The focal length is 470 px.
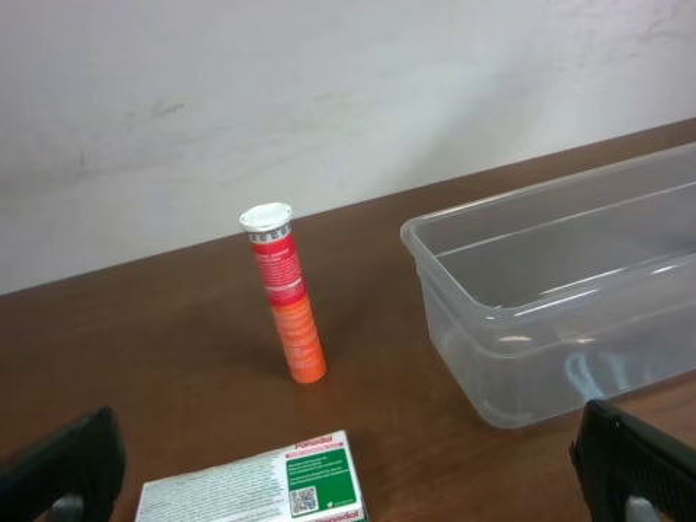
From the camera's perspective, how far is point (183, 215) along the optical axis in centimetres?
61.3

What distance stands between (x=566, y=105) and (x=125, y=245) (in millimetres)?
633

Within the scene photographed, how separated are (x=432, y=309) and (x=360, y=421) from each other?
0.093 metres

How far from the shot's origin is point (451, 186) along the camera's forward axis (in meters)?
0.646

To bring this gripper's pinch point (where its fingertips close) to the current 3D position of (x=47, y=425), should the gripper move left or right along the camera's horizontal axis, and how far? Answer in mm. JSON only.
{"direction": "left", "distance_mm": 238}

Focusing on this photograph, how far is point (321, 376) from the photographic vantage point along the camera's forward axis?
362mm

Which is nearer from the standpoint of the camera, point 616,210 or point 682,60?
point 616,210

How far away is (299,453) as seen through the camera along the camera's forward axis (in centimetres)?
26.7

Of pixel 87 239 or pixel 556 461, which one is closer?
pixel 556 461

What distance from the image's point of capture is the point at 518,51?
2.009ft

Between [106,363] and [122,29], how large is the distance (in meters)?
0.355

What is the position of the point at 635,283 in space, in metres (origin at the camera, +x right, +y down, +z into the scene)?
(0.147, 0.011, 0.236)

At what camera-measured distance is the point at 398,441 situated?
29.9cm

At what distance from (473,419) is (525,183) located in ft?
1.301

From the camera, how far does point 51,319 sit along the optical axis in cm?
52.1

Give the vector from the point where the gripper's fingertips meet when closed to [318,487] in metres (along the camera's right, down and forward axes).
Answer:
(-0.016, 0.086, 0.152)

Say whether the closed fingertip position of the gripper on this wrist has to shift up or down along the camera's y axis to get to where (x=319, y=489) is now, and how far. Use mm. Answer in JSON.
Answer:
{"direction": "down", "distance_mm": 86}

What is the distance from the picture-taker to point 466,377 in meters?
0.310

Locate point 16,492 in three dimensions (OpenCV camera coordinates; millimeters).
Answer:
(-47, 33, 66)

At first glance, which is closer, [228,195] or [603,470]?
[603,470]

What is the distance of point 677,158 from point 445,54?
0.324m

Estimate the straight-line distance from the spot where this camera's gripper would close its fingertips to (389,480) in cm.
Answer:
20.6

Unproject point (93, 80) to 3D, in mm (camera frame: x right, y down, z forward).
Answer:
(-284, -201, 525)

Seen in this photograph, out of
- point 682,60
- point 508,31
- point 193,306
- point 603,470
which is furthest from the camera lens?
point 682,60

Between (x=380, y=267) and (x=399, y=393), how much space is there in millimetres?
178

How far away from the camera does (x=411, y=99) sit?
1.999 feet

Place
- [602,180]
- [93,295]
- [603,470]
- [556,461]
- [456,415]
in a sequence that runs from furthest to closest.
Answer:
[93,295], [602,180], [456,415], [556,461], [603,470]
